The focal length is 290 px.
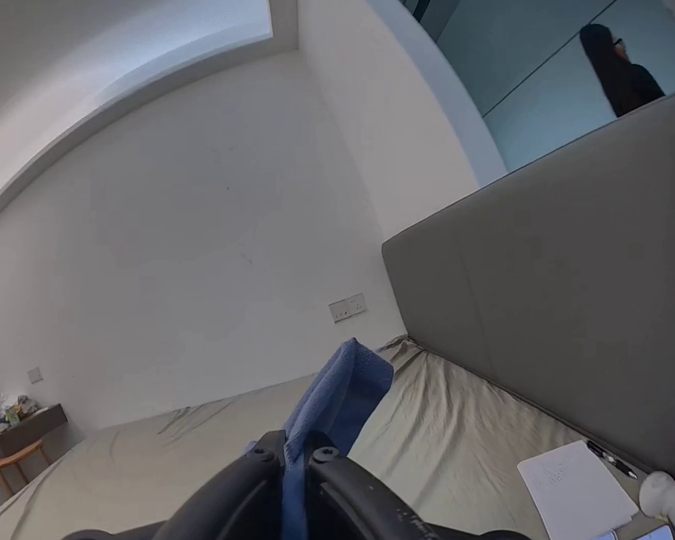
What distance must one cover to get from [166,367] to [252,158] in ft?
4.00

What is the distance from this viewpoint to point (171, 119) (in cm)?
139.7

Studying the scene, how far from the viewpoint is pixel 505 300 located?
56.8 cm

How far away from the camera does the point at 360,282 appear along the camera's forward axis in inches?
56.95

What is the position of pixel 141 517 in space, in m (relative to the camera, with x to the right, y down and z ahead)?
(-0.495, 0.630, 0.427)

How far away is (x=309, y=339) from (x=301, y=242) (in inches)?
19.14

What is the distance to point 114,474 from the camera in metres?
0.66

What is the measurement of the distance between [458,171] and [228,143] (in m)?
1.23

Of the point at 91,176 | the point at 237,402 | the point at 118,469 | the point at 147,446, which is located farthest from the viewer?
the point at 91,176

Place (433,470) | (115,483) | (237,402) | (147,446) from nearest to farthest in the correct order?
(433,470), (115,483), (147,446), (237,402)

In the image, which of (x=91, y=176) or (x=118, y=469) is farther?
(x=91, y=176)

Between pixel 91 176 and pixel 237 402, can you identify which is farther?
pixel 91 176

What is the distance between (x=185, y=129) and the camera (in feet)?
4.60

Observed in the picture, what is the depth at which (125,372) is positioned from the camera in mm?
1261

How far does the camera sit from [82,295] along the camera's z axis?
1.25 meters

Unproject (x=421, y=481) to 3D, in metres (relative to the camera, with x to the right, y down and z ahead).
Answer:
(0.178, 0.400, 0.447)

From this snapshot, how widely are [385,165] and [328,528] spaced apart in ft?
3.98

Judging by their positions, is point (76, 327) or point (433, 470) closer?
point (433, 470)

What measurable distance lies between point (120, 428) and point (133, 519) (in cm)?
105.7

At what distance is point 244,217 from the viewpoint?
4.607 feet

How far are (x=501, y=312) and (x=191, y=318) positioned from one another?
4.452ft

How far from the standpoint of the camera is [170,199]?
1364 millimetres

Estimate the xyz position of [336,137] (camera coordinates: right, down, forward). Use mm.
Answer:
(10, -724, 1489)
